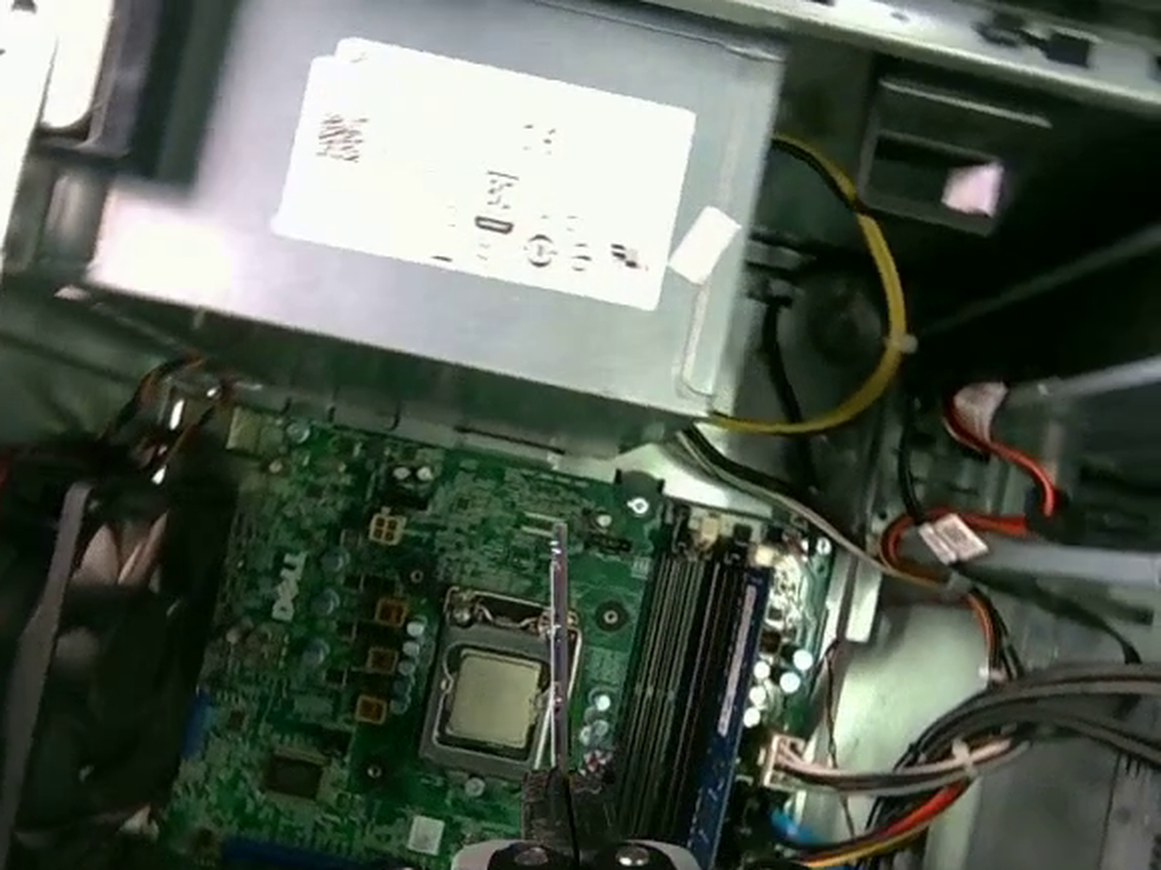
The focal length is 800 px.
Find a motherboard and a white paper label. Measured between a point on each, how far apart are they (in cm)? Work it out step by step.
Motherboard: pixel (369, 726), depth ≈ 29.9 cm
White paper label: pixel (442, 161), depth ≈ 16.1 cm
Gap in the image plane ≈ 16.1 cm
Depth gap = 29.9 - 16.1 = 13.8 cm
Total distance = √(gap in the image plane² + depth gap²) = √(16.1² + 13.8²) = 21.2 cm
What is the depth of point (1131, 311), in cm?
20.4
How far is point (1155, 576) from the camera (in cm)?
17.2
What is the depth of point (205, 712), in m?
0.297
